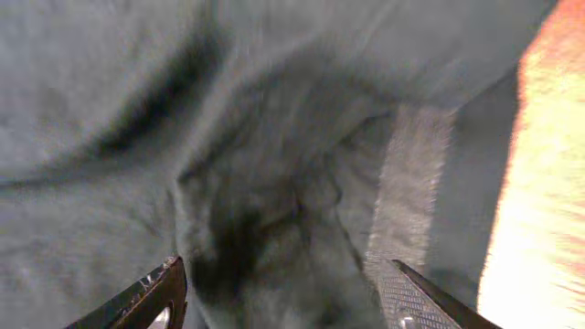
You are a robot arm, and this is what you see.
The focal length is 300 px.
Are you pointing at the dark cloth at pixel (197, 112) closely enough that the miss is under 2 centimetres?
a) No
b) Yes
a) No

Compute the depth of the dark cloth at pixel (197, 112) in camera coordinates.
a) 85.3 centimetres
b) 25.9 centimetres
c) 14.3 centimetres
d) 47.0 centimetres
c) 14.3 centimetres

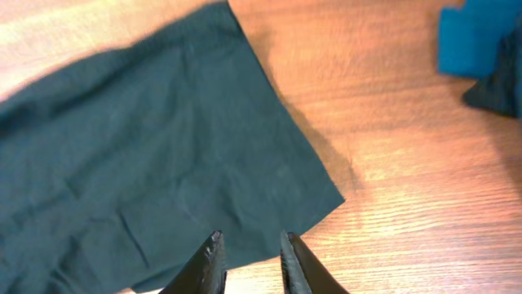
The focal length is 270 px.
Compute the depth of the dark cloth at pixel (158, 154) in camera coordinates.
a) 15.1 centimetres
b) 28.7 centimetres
b) 28.7 centimetres

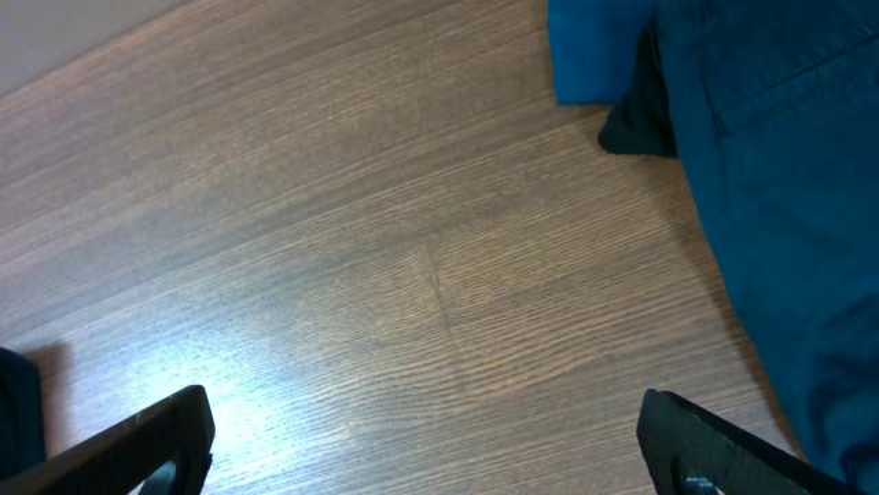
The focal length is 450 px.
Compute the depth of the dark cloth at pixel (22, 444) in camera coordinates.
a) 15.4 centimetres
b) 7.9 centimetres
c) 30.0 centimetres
c) 30.0 centimetres

